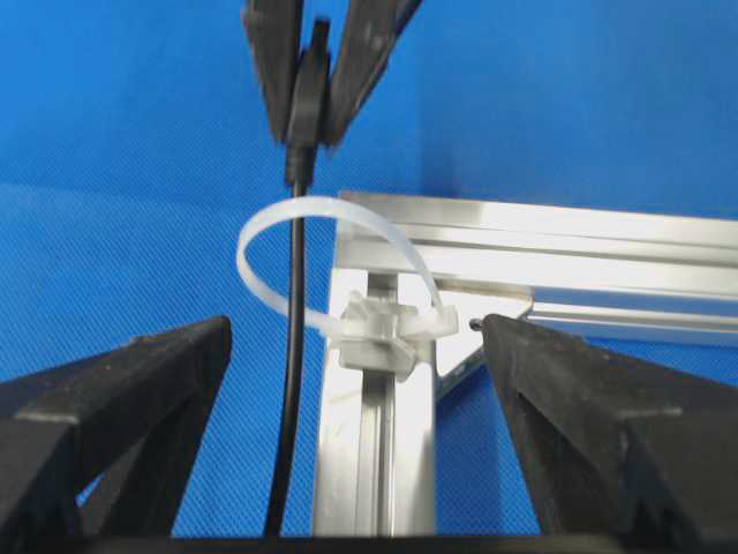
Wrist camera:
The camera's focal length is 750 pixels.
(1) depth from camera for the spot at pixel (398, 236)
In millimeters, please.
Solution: Depth: 159 millimeters.
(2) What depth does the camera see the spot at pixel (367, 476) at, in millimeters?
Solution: Estimated at 180 millimeters.
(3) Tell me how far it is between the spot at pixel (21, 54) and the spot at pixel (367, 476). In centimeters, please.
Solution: About 22.0 centimeters apart.
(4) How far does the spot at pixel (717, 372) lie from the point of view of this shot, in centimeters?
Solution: The spot at pixel (717, 372) sits about 23.0 centimeters away.
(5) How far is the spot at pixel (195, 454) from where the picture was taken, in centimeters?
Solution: It's about 13.5 centimeters away.
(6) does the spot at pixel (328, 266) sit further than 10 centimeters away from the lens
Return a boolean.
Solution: true
